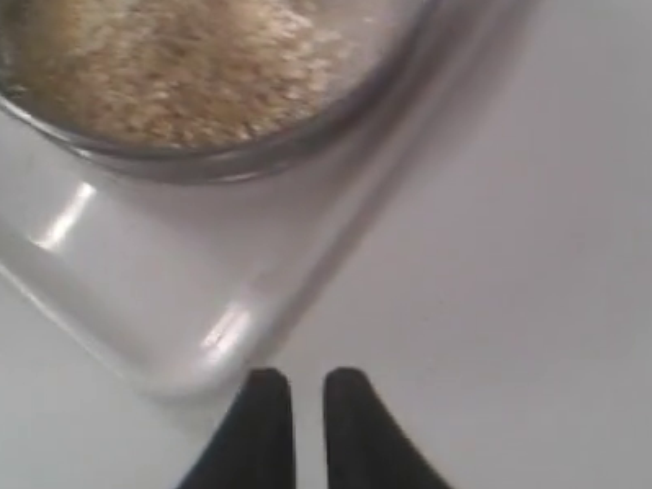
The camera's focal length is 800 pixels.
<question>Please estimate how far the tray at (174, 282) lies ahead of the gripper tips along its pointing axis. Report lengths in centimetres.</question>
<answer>18.3</answer>
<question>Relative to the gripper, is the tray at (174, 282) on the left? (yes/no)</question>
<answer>Yes.</answer>
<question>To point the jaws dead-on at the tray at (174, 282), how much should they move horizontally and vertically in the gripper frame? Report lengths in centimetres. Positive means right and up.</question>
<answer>(-4.2, -4.8)</answer>
